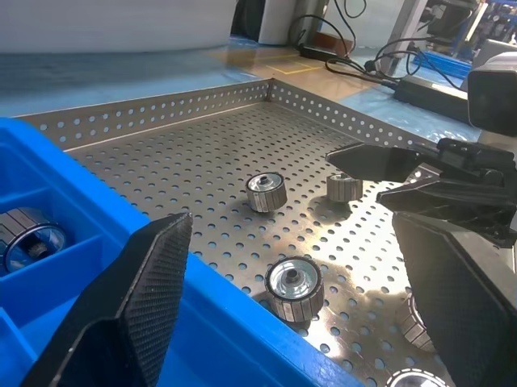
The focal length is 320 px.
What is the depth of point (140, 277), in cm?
6.6
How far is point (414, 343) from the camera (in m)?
0.20
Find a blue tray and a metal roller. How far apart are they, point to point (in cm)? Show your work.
Blue tray: pixel (229, 342), depth ≈ 12.5 cm
Metal roller: pixel (295, 278), depth ≈ 19.8 cm
Gap across the image ≈ 3.5 cm
Depth gap = 19.8 - 12.5 = 7.3 cm
Straight-line distance = sqrt(gap across the image^2 + depth gap^2) = sqrt(3.5^2 + 7.3^2) = 8.1 cm
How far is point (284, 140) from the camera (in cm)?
43.6
